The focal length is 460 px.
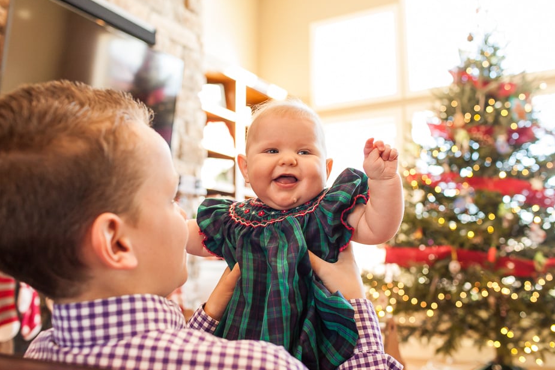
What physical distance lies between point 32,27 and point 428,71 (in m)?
4.10

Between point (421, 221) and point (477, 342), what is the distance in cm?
88

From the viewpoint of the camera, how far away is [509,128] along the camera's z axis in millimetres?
3268

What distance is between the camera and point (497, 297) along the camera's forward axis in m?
3.07

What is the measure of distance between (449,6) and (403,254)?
338cm

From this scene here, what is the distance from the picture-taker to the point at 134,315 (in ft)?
1.84

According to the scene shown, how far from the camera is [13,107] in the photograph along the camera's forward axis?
54 cm

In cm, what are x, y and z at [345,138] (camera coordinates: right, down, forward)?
(82, -57, 564)

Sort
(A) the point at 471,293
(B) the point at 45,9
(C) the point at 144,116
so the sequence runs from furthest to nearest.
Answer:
1. (A) the point at 471,293
2. (B) the point at 45,9
3. (C) the point at 144,116

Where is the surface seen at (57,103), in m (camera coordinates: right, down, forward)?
(-0.27, -0.10, 0.56)

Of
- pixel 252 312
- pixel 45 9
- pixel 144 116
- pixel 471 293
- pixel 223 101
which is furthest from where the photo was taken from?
pixel 223 101

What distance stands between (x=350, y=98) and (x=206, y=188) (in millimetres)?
2318

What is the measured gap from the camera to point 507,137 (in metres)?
3.25

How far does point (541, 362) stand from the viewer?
11.0 ft

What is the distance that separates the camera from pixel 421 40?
17.5 ft

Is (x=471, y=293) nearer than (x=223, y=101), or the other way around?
(x=471, y=293)

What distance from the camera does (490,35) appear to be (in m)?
3.54

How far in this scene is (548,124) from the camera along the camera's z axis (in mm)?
3405

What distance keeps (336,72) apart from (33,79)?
13.1ft

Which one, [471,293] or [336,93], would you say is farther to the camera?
[336,93]

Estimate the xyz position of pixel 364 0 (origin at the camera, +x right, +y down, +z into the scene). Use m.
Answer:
(1.07, -2.27, 5.69)

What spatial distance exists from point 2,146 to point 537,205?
11.0ft

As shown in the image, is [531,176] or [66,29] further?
[531,176]
